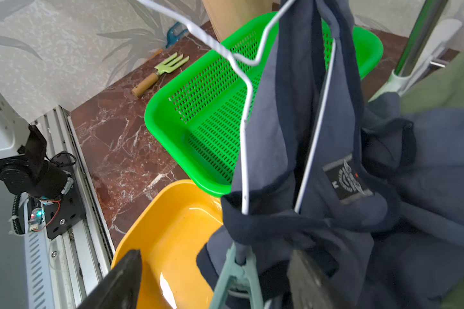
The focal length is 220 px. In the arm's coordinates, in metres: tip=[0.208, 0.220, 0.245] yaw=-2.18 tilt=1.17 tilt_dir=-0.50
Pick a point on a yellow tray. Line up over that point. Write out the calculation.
Yellow tray: pixel (166, 225)
Going straight down, the gripper lands at: (228, 271)
Gap right in the picture ≈ -0.136 m
Gap up in the picture ≈ 0.095 m
Picture right, in the arm's axes = (cos(yaw), sin(yaw)) = (cos(-2.18), sin(-2.18)) = (-0.572, -0.820)
Picture up, in the arm's axes = (-sin(yaw), cos(yaw)) = (0.820, -0.572)
Move = gap right * picture right + gap up * picture up = -0.136 * (-0.572, -0.820) + 0.095 * (0.820, -0.572) = (0.156, 0.057) m
Goal = tip + move = (0.208, 0.220) + (0.156, 0.057) = (0.364, 0.277) m
Distance to move = sqrt(0.156^2 + 0.057^2) = 0.166 m
Lined up already (within 0.02 m)? 0.166 >= 0.02, so no
